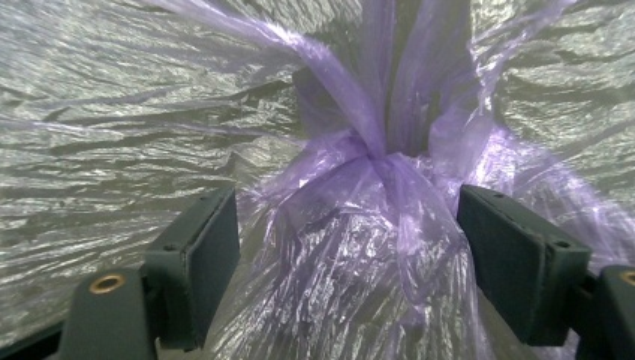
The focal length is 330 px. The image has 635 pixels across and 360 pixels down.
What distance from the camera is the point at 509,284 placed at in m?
0.077

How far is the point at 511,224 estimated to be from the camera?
7.7 centimetres

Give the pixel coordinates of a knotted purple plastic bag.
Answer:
[375,225]

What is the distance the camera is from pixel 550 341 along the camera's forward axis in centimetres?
6.9

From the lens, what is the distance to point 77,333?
0.158 feet

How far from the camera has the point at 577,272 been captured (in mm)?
64

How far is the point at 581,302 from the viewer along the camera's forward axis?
0.062 m

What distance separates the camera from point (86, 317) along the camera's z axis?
5.1cm
